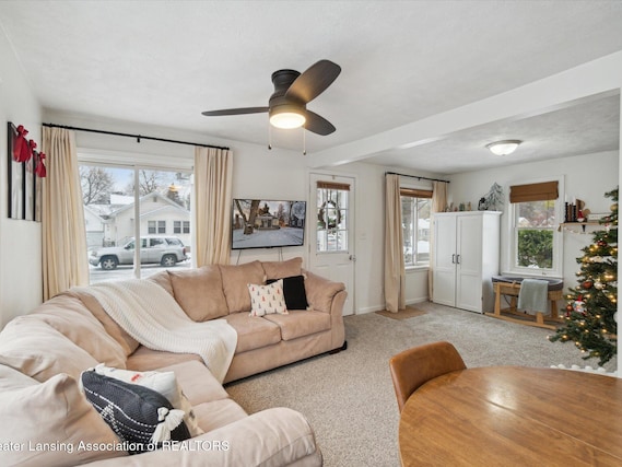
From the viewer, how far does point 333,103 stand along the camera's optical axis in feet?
8.97

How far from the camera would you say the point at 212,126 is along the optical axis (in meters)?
3.32

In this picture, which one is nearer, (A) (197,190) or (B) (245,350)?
(B) (245,350)

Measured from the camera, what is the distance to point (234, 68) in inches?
82.7

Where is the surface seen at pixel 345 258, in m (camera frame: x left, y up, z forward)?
(-0.55, -0.40, 5.01)

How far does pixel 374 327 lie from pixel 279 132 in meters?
2.91

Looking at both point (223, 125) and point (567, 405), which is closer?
point (567, 405)

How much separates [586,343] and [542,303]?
2.09 meters

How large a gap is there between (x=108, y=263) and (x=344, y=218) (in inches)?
130

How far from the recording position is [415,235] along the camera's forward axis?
5.98 metres

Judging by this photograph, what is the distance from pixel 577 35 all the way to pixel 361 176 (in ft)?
11.2

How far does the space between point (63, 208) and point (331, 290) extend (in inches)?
111

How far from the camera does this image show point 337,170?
4850 mm

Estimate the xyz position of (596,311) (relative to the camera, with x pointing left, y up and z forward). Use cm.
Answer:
(-230, -63, 262)

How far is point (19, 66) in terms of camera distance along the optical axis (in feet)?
6.43

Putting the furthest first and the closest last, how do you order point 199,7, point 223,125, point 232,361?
point 223,125 > point 232,361 > point 199,7

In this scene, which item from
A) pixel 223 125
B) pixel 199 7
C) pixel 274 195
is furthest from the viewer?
pixel 274 195

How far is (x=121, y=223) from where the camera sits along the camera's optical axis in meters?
3.31

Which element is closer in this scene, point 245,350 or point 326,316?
point 245,350

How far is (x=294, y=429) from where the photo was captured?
1070 mm

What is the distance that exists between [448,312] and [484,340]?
4.34 ft

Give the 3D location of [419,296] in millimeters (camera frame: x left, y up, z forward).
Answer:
(-2028, -1197, 5948)

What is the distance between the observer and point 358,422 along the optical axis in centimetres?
226
